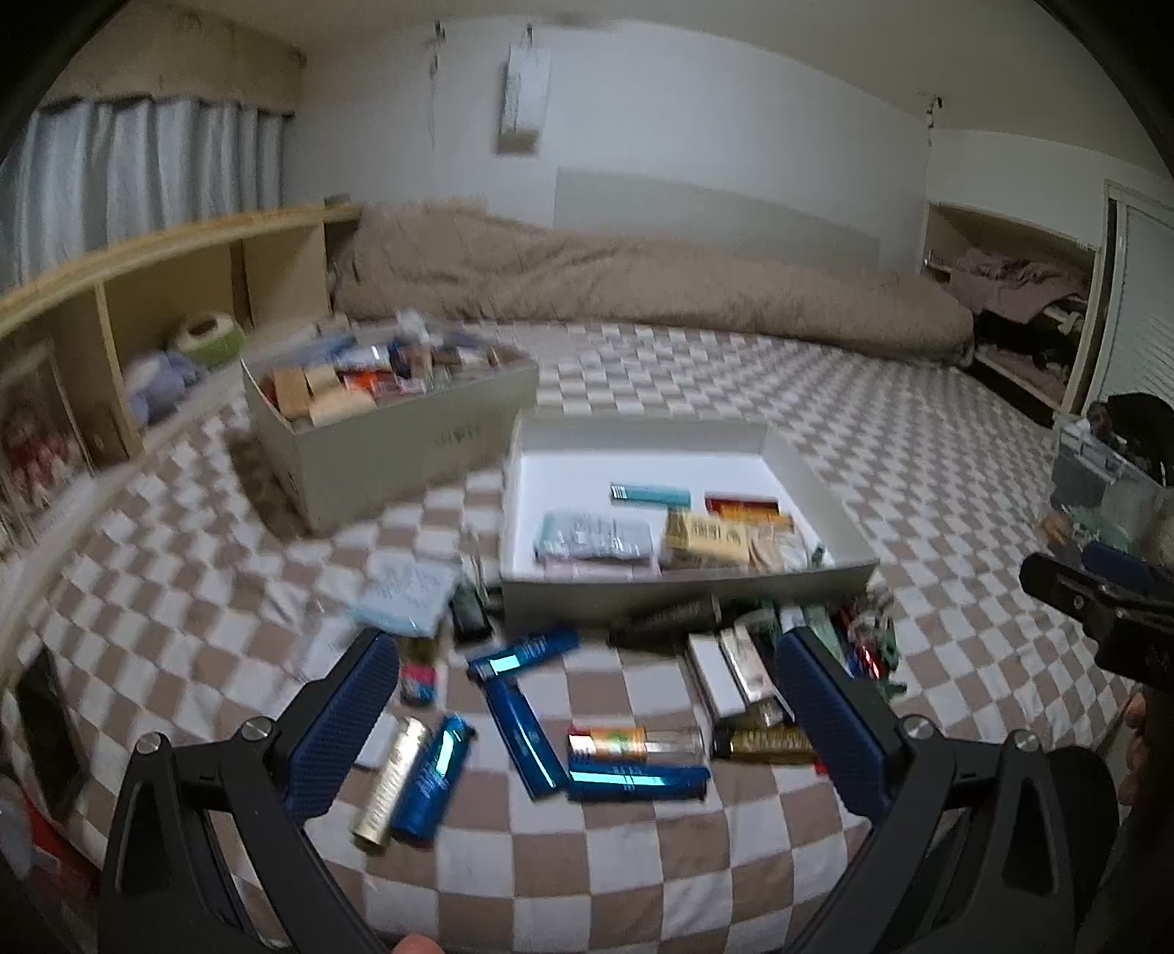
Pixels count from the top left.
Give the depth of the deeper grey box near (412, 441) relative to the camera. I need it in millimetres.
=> 421 mm.
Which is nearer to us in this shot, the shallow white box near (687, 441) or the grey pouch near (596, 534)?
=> The grey pouch.
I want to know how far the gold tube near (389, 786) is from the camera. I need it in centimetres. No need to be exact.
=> 19 cm.
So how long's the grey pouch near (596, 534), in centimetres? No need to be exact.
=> 10 cm.
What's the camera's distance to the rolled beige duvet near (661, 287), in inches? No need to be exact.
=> 40 in.
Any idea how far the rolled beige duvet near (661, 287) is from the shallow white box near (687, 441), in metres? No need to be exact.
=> 0.66 m.
